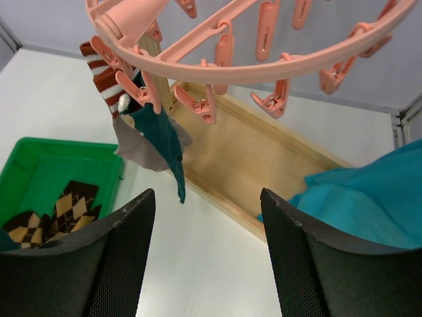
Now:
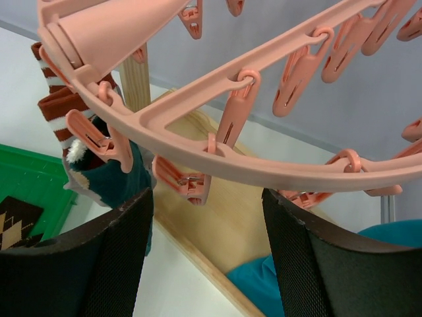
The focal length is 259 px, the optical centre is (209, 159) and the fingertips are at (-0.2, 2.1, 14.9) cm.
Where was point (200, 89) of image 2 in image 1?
[194, 37]
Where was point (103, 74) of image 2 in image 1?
[135, 41]
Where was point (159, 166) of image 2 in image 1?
[180, 95]
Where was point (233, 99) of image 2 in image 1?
[218, 44]
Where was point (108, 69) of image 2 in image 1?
[137, 38]
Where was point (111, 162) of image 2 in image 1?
[147, 105]
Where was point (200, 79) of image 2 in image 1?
[192, 31]
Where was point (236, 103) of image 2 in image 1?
[220, 46]
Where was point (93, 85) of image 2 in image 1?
[130, 48]
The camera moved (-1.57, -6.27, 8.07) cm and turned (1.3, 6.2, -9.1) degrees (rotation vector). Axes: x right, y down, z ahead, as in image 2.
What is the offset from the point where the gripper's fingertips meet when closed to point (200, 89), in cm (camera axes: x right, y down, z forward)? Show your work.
Match in image 1: (194, 37)
Lens distortion: small
With the camera's turn undone = (194, 37) rotated by (-1.3, -6.2, 9.1) degrees = (185, 40)
Parallax in y = 40 - 89 = -49 px
Pixels from centre = 40 - 159 = -119 px
Depth = (focal length * move down - pixels from centre * move ahead) / parallax = (259 * (-6.27) - (-119) * 8.07) / (-49) = (-1623.93 - (-960.33)) / (-49) = -663.6 / (-49) = 13.5 cm
Right of the camera = (x - centre x) * depth / focal length = (200 - 209) * 13.5 / 259 = -0.5 cm
Down from the camera = (y - centre y) * depth / focal length = (89 - 159) * 13.5 / 259 = -3.6 cm
From the fingertips = (right, down, depth) - fingertips = (-0.5, -3.6, 13.5) - (-0.2, 2.1, 14.9) = (-0.3, -5.7, -1.4) cm
Between the fingers? no
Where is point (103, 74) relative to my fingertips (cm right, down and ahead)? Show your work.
Match in image 1: (135, 41)
Lens distortion: small
With the camera's turn undone = (135, 41) rotated by (-1.3, -6.2, 9.1) degrees = (125, 32)
Parallax in y = 32 - 74 = -42 px
Pixels from centre = 32 - 159 = -127 px
Depth = (focal length * move down - pixels from centre * move ahead) / parallax = (259 * (-6.27) - (-127) * 8.07) / (-42) = (-1623.93 - (-1024.89)) / (-42) = -599.04 / (-42) = 14.3 cm
Right of the camera = (x - centre x) * depth / focal length = (103 - 209) * 14.3 / 259 = -5.9 cm
Down from the camera = (y - centre y) * depth / focal length = (74 - 159) * 14.3 / 259 = -4.7 cm
From the fingertips = (right, down, depth) - fingertips = (-5.9, -4.7, 14.3) - (-0.2, 2.1, 14.9) = (-5.7, -6.8, -0.6) cm
Between the fingers? no
